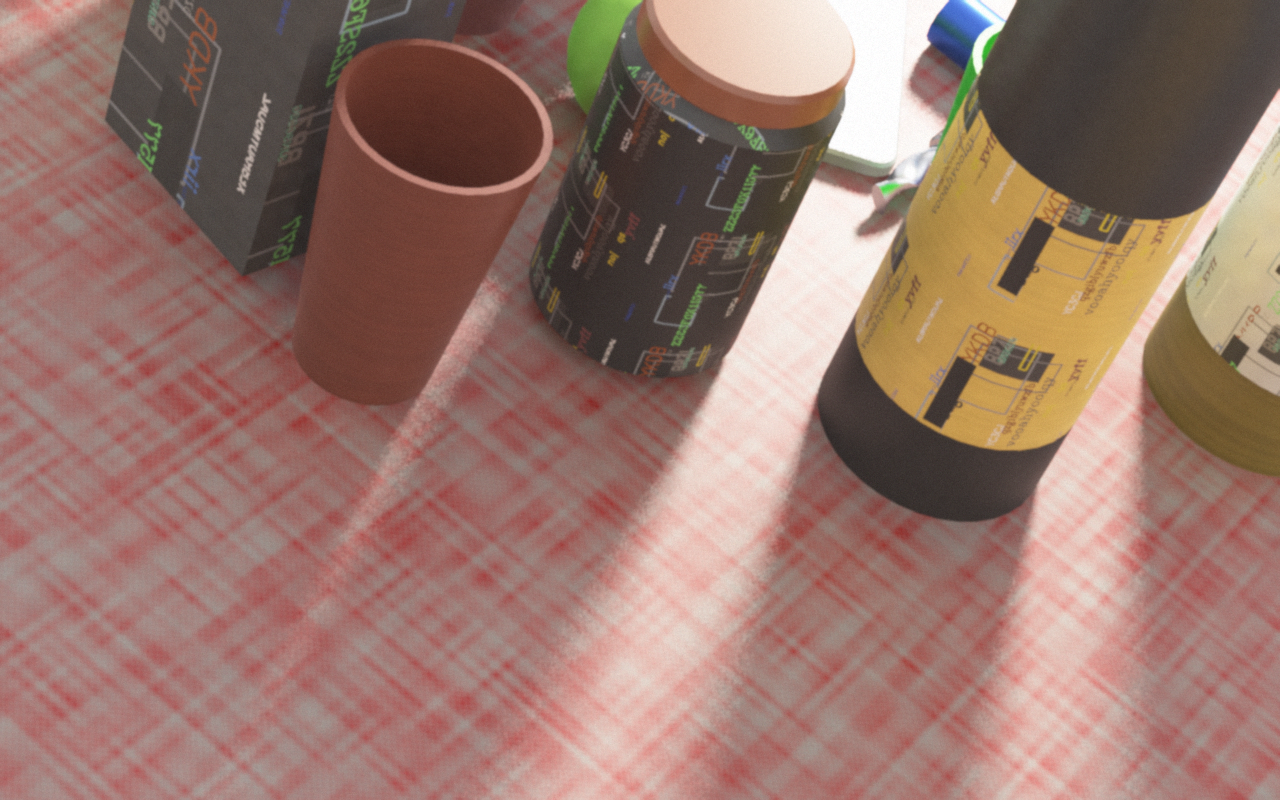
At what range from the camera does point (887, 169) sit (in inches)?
46.52

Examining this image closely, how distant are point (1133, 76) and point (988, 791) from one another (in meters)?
0.242

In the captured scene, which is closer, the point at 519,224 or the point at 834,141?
the point at 519,224

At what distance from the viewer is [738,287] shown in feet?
3.408

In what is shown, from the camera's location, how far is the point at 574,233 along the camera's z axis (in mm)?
1037

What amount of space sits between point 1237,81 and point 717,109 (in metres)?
0.168

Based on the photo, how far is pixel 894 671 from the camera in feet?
3.313

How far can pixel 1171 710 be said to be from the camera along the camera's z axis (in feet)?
3.403

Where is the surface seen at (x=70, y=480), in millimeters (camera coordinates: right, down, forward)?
(-183, 26, 957)

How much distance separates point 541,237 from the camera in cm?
106.9

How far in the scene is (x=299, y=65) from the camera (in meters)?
0.973

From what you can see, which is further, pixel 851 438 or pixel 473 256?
pixel 851 438

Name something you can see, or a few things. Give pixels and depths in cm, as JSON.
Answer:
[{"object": "jar", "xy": [689, 177], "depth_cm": 99.3}]

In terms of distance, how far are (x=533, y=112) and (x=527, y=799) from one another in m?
0.223

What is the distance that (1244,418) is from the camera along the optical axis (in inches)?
44.01

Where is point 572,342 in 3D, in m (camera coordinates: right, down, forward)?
(-0.024, -0.020, 1.058)

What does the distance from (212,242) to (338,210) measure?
0.102 metres

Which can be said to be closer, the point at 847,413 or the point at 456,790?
the point at 456,790
